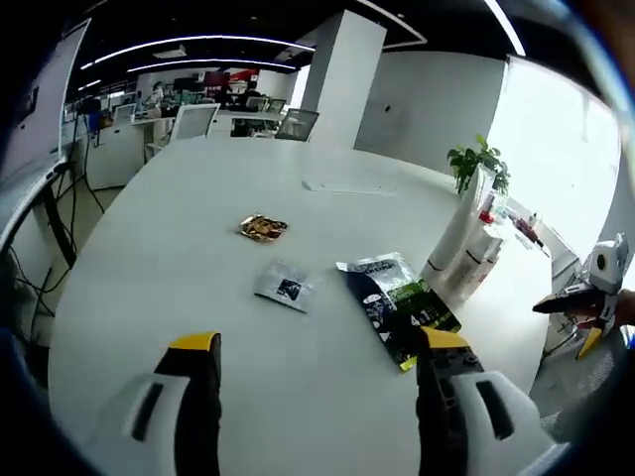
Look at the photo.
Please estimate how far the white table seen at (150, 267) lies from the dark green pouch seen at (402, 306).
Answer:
Approx. 31.2 cm
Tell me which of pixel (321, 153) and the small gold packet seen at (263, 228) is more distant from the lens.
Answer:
Pixel (321, 153)
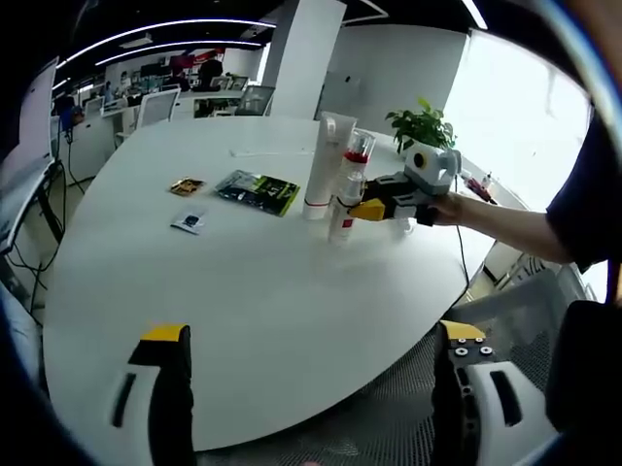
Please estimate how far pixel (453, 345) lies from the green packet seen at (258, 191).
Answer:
Approx. 38.9 cm
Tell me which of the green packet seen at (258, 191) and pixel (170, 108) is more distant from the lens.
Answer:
Pixel (170, 108)
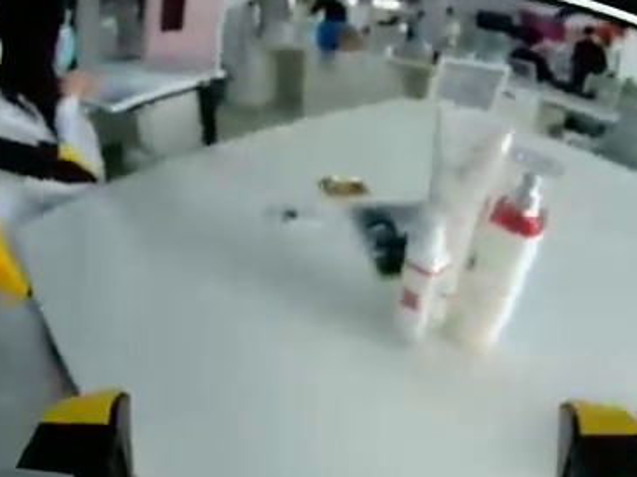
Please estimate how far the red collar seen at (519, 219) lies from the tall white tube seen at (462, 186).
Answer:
Approx. 4.9 cm
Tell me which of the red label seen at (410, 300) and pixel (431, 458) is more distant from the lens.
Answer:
The red label seen at (410, 300)
